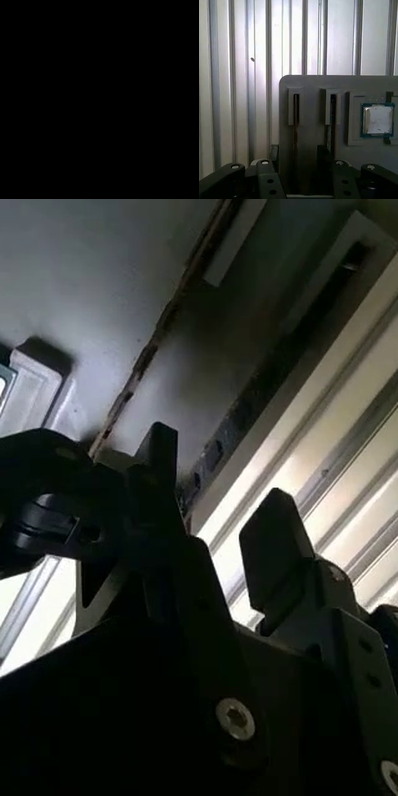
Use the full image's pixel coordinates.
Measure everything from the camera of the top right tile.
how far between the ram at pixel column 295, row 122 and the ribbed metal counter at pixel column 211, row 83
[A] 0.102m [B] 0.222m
A

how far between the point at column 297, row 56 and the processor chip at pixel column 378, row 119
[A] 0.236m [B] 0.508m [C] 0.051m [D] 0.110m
D

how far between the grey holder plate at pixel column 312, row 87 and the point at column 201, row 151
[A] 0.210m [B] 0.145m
B

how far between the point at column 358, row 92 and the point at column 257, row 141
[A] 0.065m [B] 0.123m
B

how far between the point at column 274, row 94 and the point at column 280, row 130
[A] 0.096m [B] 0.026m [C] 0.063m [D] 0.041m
D

